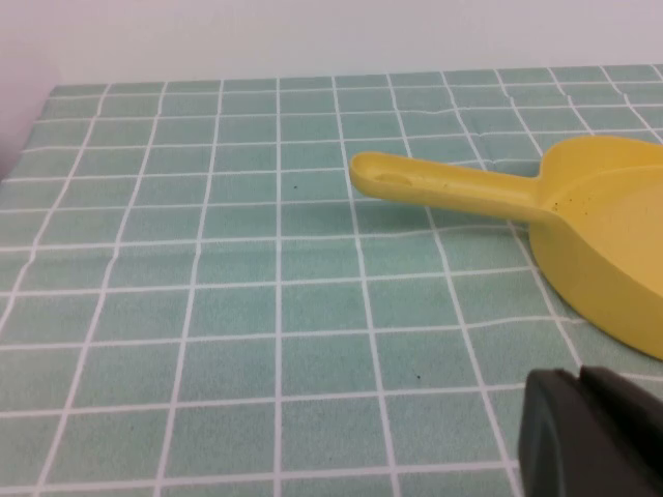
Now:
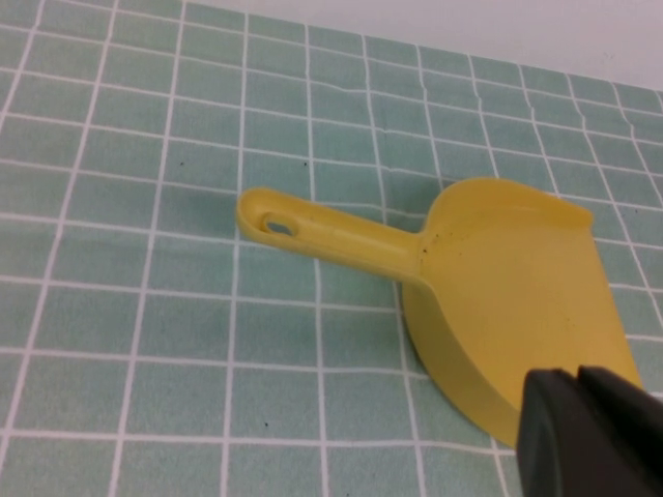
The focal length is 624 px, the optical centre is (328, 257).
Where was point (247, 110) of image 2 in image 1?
[345, 141]
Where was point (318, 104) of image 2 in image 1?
[410, 126]
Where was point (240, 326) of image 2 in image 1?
[374, 299]
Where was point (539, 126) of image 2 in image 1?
[636, 108]
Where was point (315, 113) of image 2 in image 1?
[409, 133]
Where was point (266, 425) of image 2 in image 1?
[419, 377]
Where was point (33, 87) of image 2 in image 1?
[161, 155]
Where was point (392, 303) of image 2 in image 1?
[524, 262]
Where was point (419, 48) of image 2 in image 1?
[497, 70]
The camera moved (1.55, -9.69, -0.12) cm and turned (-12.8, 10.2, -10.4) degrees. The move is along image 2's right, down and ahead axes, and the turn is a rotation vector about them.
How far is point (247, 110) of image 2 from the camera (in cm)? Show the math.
Match in image 1: (345, 141)
Lens distortion: small
Corrected for the turn = (345, 141) rotated by (12.8, -10.2, 10.4) degrees = (266, -18)
Parallax in y = -18 - 110 = -128 px
Pixels from centre = -18 - 257 = -275 px
Depth = (focal length * move down - pixels from centre * move ahead) / parallax = (624 * (-9.69) - (-275) * (-0.12)) / (-128) = (-6046.56 - 33) / (-128) = -6079.56 / (-128) = 47.5 cm
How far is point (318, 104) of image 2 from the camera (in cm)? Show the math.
Match in image 1: (410, 126)
Lens distortion: small
Corrected for the turn = (410, 126) rotated by (12.8, -10.2, 10.4) degrees = (337, -18)
Parallax in y = -18 - 104 = -122 px
Pixels from centre = -18 - 257 = -275 px
Depth = (focal length * move down - pixels from centre * move ahead) / parallax = (624 * (-9.69) - (-275) * (-0.12)) / (-122) = (-6046.56 - 33) / (-122) = -6079.56 / (-122) = 49.8 cm
